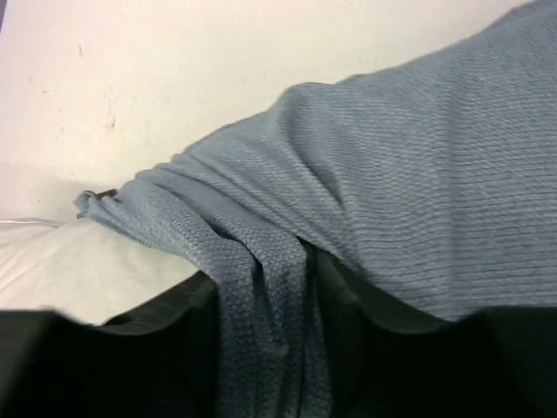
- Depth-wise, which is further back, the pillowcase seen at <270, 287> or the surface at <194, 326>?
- the pillowcase seen at <270, 287>
